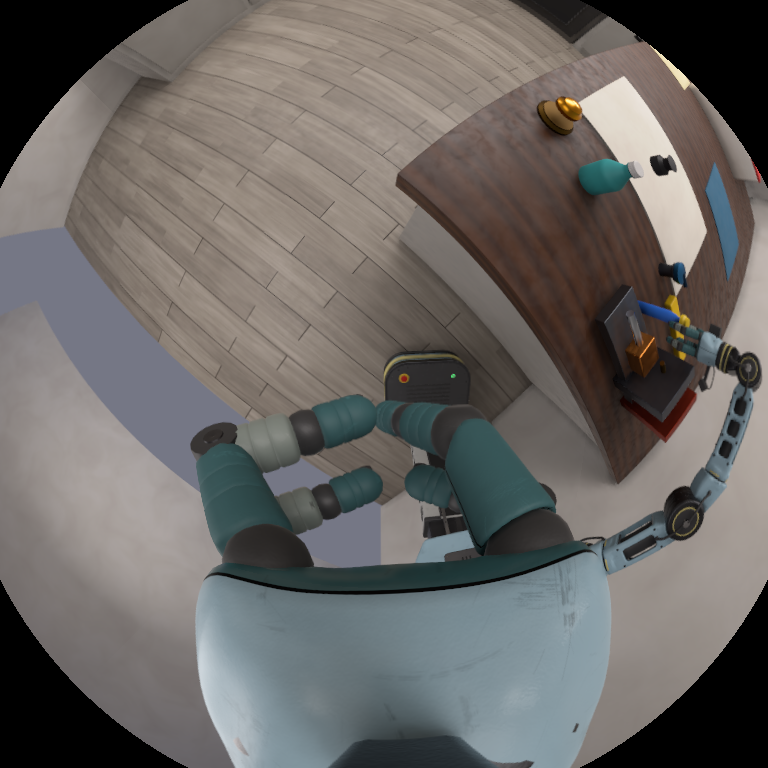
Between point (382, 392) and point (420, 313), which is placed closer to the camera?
point (420, 313)

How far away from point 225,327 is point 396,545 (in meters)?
1.801

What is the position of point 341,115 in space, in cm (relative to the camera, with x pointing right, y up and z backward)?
(-22.9, 144.5, -84.7)

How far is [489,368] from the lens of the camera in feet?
4.895

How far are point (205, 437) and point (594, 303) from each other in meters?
0.661

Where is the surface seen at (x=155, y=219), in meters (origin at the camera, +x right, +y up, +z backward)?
(-1.520, 1.094, -0.993)

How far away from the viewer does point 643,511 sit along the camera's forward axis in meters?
0.542

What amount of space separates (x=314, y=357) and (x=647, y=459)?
1.754m

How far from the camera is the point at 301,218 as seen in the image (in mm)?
1117

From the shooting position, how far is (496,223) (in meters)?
0.370

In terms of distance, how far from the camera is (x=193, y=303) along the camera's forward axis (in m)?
1.273

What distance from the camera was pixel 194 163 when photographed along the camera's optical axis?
872 mm

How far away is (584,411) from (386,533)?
5.331 feet

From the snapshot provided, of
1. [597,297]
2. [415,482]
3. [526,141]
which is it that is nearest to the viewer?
[415,482]

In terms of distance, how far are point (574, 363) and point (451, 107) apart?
152.5 cm

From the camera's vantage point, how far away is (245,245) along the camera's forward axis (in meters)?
1.157

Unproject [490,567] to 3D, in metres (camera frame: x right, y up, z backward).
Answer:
(0.016, -0.028, -0.030)

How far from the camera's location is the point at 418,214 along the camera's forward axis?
1.955ft

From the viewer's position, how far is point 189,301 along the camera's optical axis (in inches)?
49.80

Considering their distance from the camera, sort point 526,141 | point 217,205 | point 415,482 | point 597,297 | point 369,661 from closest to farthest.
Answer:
point 369,661 < point 415,482 < point 526,141 < point 597,297 < point 217,205

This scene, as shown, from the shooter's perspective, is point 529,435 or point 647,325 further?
point 529,435

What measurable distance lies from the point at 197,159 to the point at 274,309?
1198 millimetres

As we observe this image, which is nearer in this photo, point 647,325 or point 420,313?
point 647,325
